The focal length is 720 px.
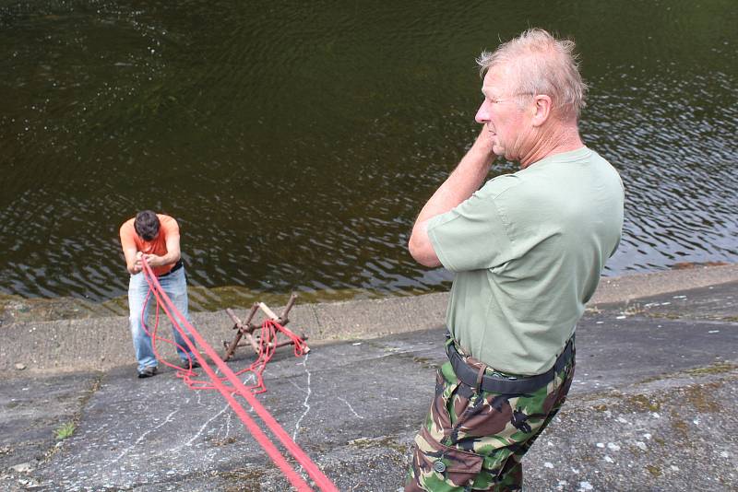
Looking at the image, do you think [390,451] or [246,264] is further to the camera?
[246,264]

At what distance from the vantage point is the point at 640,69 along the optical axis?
19.7 m

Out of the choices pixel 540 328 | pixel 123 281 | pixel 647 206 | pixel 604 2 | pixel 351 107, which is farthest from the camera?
pixel 604 2

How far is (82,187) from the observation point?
12.4m

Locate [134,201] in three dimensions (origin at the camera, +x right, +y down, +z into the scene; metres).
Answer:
(-3.89, -0.74, 12.02)

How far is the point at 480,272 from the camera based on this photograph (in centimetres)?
225

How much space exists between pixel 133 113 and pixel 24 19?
9324 mm

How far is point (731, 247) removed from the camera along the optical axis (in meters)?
11.9

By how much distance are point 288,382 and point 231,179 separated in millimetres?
7682

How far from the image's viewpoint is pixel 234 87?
681 inches

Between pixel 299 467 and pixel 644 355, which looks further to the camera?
pixel 644 355

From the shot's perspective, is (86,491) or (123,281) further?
(123,281)

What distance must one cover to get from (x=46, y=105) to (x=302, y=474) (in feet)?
46.8

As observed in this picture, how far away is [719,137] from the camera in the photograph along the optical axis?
1575cm

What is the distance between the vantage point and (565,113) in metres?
2.22

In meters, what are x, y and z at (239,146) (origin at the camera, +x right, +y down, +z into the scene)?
(-2.56, -1.95, 14.29)

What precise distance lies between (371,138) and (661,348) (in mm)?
10050

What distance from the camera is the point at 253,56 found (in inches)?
769

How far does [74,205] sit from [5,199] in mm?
1160

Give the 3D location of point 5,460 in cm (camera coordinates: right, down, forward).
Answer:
(-220, 130, 439)

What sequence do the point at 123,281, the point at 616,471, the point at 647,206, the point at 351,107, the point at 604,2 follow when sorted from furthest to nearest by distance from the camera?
the point at 604,2, the point at 351,107, the point at 647,206, the point at 123,281, the point at 616,471

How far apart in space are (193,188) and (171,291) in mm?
6415

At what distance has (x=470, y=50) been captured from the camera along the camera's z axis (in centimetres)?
2097
